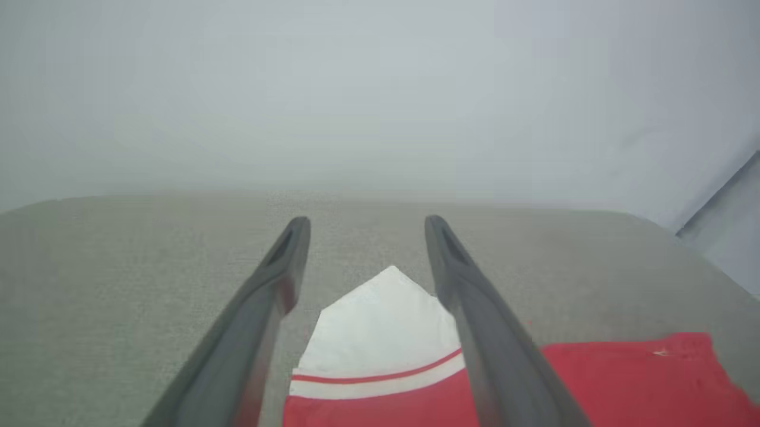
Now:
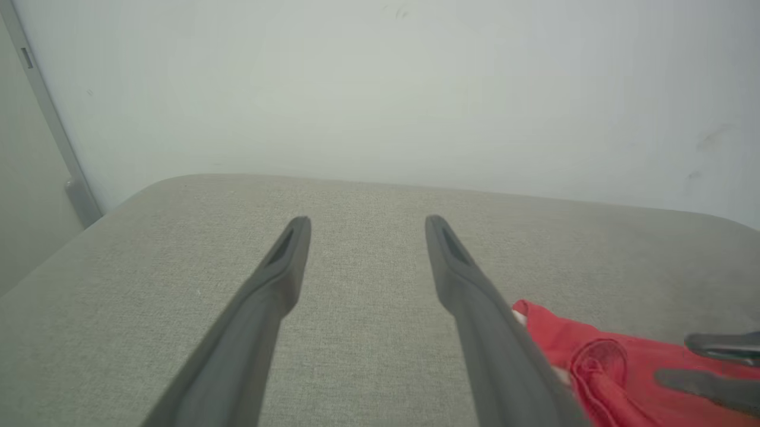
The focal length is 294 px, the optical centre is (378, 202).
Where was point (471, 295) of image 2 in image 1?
on the gripper
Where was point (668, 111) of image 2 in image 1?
[601, 117]
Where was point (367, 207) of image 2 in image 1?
hidden
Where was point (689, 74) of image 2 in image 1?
[624, 81]
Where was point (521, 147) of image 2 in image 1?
[462, 152]
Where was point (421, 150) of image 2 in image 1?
[356, 156]
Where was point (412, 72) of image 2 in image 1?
[344, 66]
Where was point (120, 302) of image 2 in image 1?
out of view
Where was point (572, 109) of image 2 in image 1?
[513, 114]
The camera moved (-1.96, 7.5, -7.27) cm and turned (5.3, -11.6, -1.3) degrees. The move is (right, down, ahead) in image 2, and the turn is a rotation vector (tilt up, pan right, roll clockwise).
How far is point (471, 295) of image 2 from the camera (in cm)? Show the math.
In image 1: it moves with the camera, so can't triangulate
Depth by eye: about 7.2 cm
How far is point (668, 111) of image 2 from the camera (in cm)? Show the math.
In image 1: (601, 117)
Lens distortion: too large to triangulate
Depth by eye: about 58.7 cm
